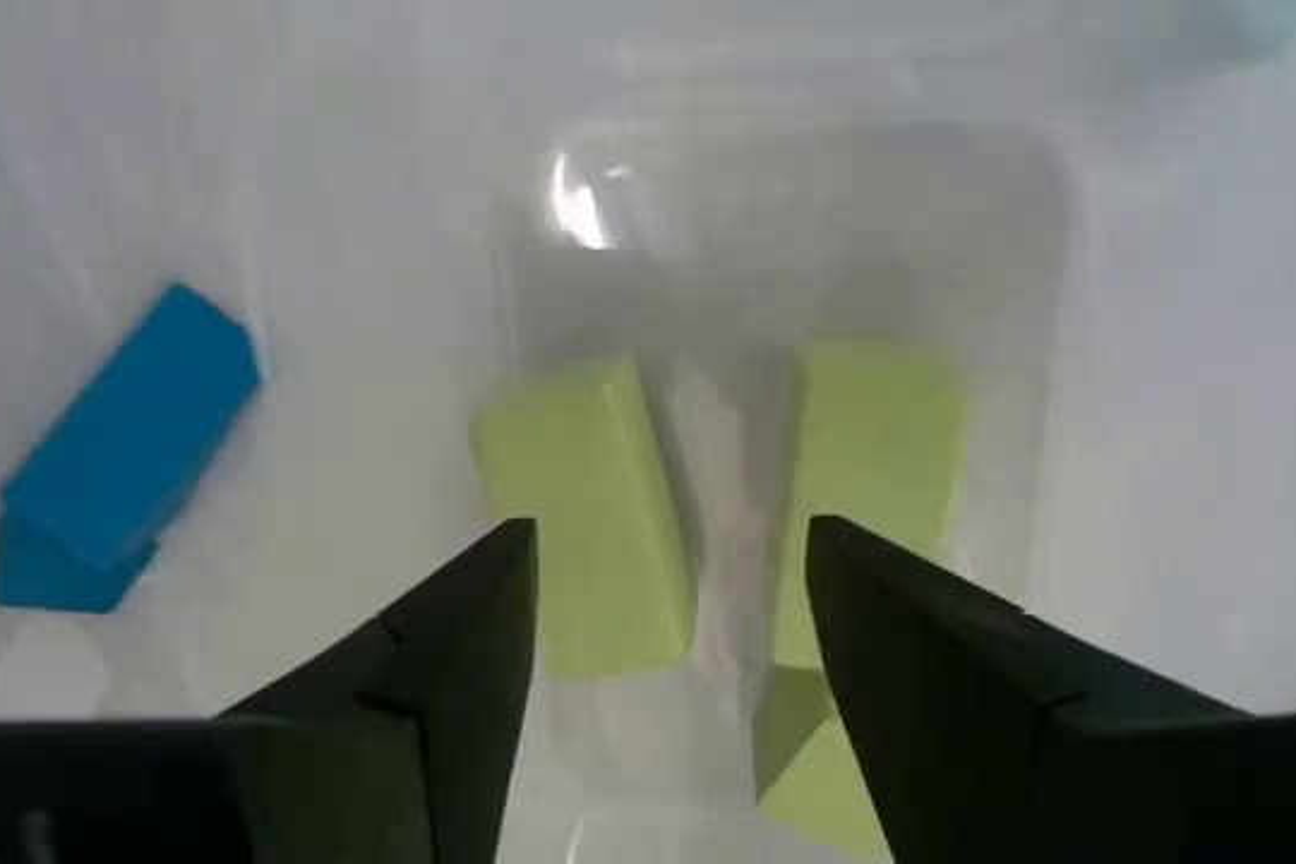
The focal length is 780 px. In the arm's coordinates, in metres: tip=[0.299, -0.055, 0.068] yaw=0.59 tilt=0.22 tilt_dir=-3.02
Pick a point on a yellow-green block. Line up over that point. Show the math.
Yellow-green block: at (565, 445)
Where the gripper would land: (729, 425)
Gap right in the image ≈ -0.030 m
Gap up in the image ≈ 0.004 m
Image right, in the arm's axes = (cos(yaw), sin(yaw)) = (cos(0.59), sin(0.59)) = (0.831, 0.556)
Image up, in the arm's axes = (-sin(yaw), cos(yaw)) = (-0.556, 0.831)
Move = gap right × image right + gap up × image up = -0.030 × (0.831, 0.556) + 0.004 × (-0.556, 0.831) = (-0.027, -0.013) m
Goal = tip + move = (0.299, -0.055) + (-0.027, -0.013) = (0.272, -0.068) m
Length of the move = √((-0.027)² + (-0.013)²) = 0.030 m
Lined up before moving (within 0.02 m)? 0.030 ≥ 0.02, so no
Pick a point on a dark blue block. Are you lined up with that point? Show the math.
Dark blue block: at (102, 483)
Where the gripper would land: (729, 425)
Gap right in the image ≈ -0.144 m
Gap up in the image ≈ -0.014 m
Image right, in the arm's axes = (cos(yaw), sin(yaw)) = (cos(0.59), sin(0.59)) = (0.831, 0.556)
Image up, in the arm's axes = (-sin(yaw), cos(yaw)) = (-0.556, 0.831)
Move = gap right × image right + gap up × image up = -0.144 × (0.831, 0.556) + (-0.014) × (-0.556, 0.831) = (-0.112, -0.092) m
Goal = tip + move = (0.299, -0.055) + (-0.112, -0.092) = (0.187, -0.147) m
Length of the move = √((-0.112)² + (-0.092)²) = 0.145 m
Lined up (within 0.02 m)? 0.145 ≥ 0.02, so no
